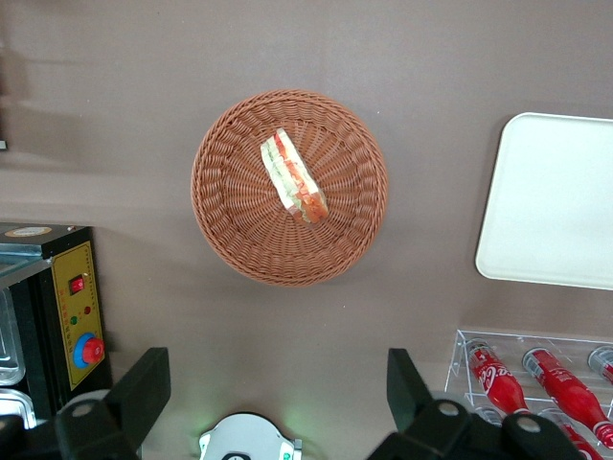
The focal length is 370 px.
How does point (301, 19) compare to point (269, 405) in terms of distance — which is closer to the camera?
point (301, 19)

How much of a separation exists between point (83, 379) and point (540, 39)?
0.90 metres

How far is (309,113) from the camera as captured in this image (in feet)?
1.80

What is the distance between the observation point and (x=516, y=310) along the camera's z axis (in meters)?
0.64

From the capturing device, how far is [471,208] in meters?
0.60

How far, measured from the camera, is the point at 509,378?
1.826 ft

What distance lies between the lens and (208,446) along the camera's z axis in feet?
2.26

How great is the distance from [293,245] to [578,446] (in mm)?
506

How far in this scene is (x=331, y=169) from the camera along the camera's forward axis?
0.59 metres

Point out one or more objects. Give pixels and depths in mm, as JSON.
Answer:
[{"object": "round reddish-brown wicker basket", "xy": [231, 230], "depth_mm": 607}, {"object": "yellow panel", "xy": [71, 312], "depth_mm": 596}, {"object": "sandwich", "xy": [294, 176], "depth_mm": 502}, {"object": "cream tray", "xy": [556, 201], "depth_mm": 587}]

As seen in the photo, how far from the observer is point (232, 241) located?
0.60m

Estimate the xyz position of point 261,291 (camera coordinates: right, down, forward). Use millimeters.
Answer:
(-84, 101, 659)

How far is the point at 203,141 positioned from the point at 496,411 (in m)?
0.61

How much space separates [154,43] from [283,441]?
2.390 feet

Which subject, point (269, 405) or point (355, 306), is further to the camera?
point (269, 405)

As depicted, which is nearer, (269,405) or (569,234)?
(569,234)

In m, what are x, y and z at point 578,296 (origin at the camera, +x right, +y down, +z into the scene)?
(0.458, 0.105, 0.628)

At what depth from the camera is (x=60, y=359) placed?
0.58 metres
